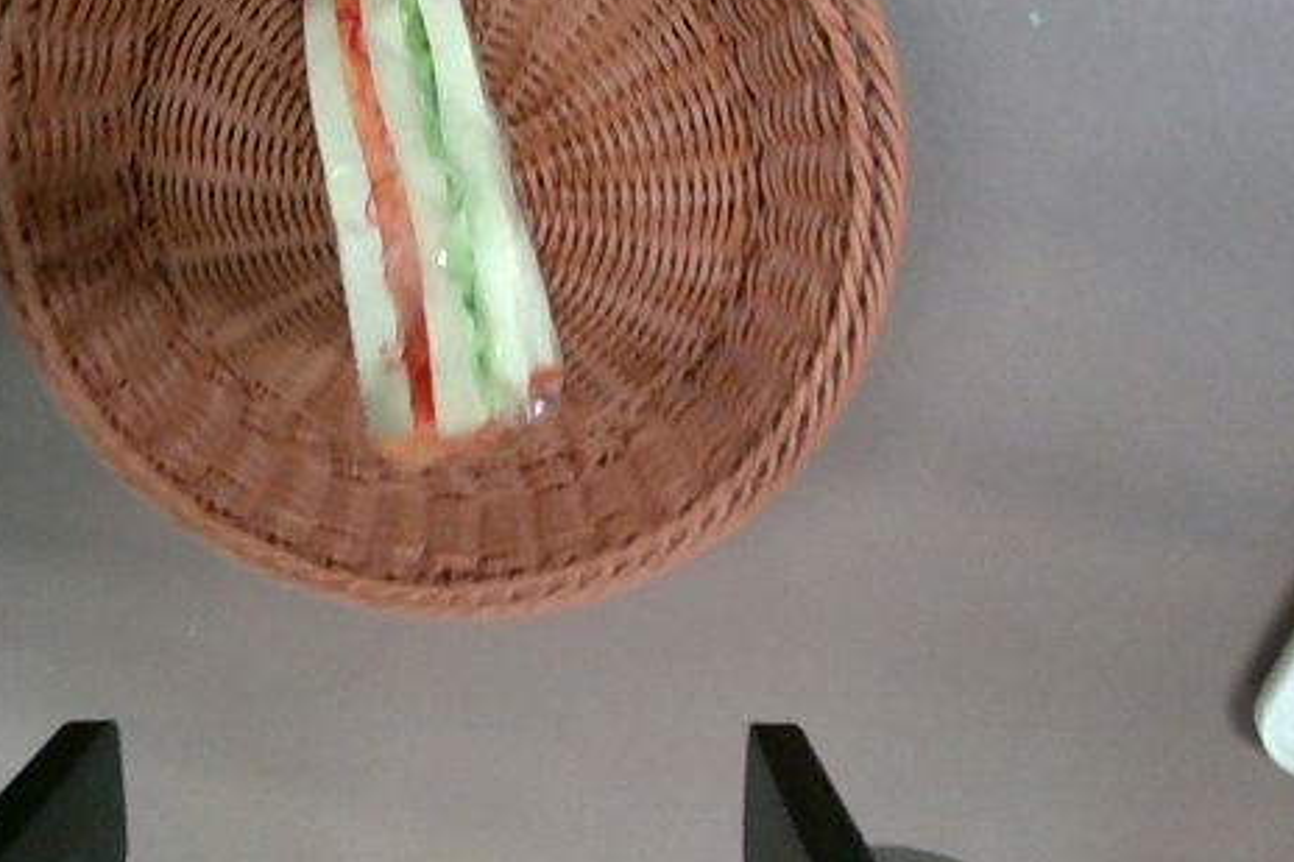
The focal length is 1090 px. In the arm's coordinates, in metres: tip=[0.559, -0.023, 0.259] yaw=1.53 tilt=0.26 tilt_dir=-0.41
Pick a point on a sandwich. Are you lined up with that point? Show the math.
Sandwich: at (430, 213)
Where the gripper would land: (523, 385)
Gap right in the image: about -0.028 m
Gap up in the image: about 0.040 m
Image right, in the arm's axes = (cos(yaw), sin(yaw)) = (cos(1.53), sin(1.53)) = (0.041, 0.999)
Image up, in the arm's axes = (-sin(yaw), cos(yaw)) = (-0.999, 0.041)
Move = gap right * image right + gap up * image up = -0.028 * (0.041, 0.999) + 0.040 * (-0.999, 0.041) = (-0.041, -0.026) m
Target = tip + move = (0.559, -0.023) + (-0.041, -0.026) = (0.518, -0.049) m
Distance to move = sqrt((-0.041)^2 + (-0.026)^2) = 0.049 m
Lined up (within 0.02 m)? 0.049 >= 0.02, so no
